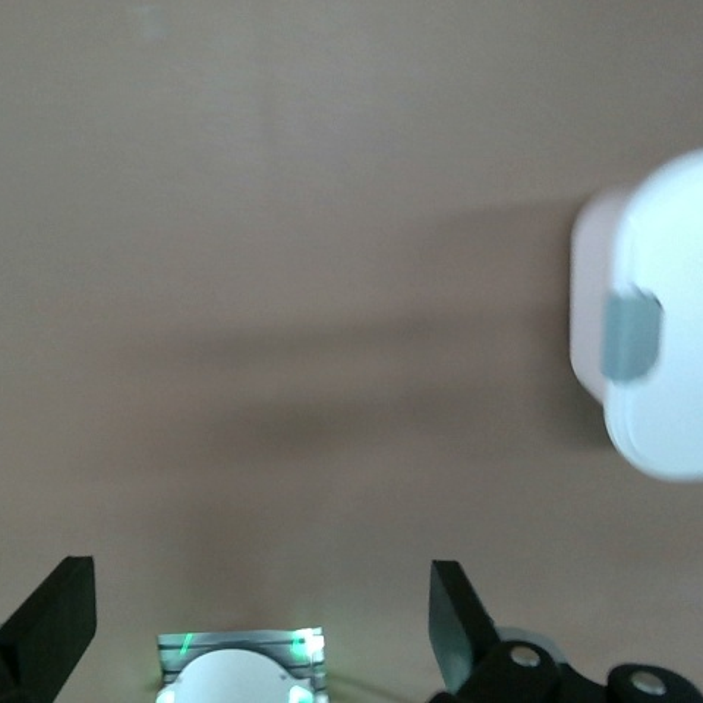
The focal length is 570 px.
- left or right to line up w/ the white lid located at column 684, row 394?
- Right.
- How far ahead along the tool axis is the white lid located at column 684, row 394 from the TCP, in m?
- 0.248 m.
